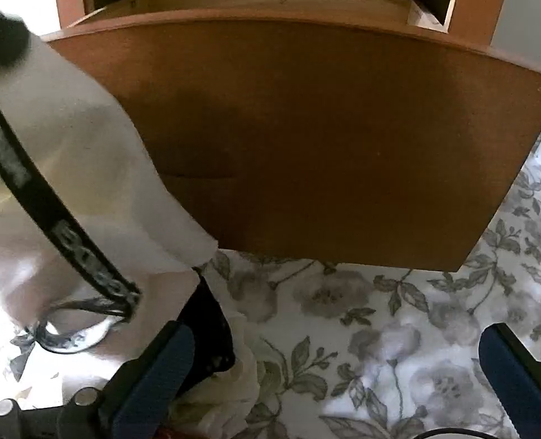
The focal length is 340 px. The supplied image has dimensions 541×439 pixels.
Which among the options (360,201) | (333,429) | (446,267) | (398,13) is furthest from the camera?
(398,13)

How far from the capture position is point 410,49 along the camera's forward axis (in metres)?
0.11

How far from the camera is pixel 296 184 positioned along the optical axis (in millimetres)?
171

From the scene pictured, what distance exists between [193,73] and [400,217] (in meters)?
0.13

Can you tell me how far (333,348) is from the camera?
29.0 centimetres

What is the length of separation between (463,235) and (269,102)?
0.13 metres

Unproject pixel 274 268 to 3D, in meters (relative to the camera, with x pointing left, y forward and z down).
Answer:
(-0.004, 0.350, 0.050)

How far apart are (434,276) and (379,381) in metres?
0.14

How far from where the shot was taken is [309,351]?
291 mm

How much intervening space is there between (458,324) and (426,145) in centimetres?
24.0

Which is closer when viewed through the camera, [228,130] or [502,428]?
[228,130]

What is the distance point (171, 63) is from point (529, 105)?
0.15 meters

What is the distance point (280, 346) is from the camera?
11.62 inches

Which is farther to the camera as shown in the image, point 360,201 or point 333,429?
point 333,429

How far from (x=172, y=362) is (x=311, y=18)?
0.13m

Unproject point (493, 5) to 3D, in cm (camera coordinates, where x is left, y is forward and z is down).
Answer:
(-19.0, 21.6, -19.8)

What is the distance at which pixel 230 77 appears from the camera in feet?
0.44

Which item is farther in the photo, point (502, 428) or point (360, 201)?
point (502, 428)

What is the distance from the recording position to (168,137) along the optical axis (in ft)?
0.53

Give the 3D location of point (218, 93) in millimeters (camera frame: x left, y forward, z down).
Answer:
(24, 140, -54)

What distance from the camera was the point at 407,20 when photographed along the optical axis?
1.099 feet

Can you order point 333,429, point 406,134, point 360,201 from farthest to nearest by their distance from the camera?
point 333,429
point 360,201
point 406,134

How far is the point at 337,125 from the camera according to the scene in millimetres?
141
